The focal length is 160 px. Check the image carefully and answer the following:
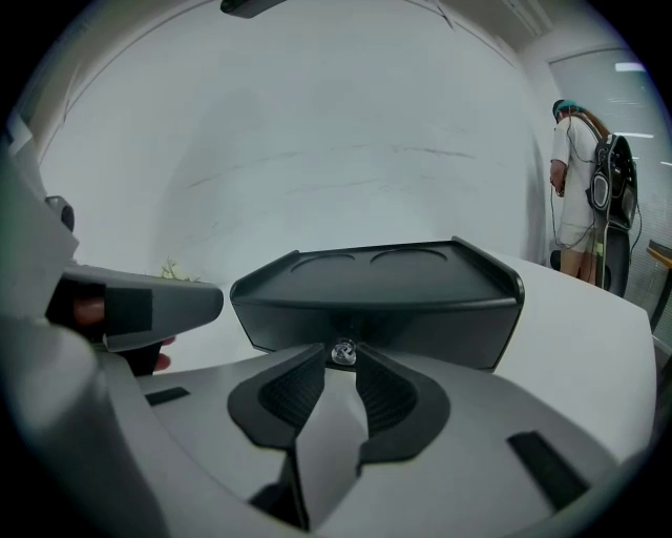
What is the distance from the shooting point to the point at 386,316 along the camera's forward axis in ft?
0.305

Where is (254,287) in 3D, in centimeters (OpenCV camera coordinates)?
(-8.8, 2.1, 15.7)

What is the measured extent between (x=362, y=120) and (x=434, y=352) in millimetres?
546

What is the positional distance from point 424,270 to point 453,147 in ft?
2.107

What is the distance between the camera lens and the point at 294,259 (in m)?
0.229

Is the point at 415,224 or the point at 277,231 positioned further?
the point at 415,224

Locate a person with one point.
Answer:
(583, 209)

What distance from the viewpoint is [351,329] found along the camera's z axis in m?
0.115

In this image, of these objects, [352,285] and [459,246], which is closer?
[352,285]

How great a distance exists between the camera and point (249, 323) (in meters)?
0.139

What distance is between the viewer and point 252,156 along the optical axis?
329 mm

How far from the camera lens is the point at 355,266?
6.45 inches

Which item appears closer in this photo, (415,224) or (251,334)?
(251,334)

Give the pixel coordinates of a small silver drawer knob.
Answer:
(343, 353)

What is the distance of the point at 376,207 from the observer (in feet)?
1.439

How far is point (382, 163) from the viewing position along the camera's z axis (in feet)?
1.322

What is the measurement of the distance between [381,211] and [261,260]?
0.369m

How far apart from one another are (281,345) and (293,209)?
0.347 meters

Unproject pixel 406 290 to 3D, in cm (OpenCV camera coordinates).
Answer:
(4.7, 1.6, 10.3)
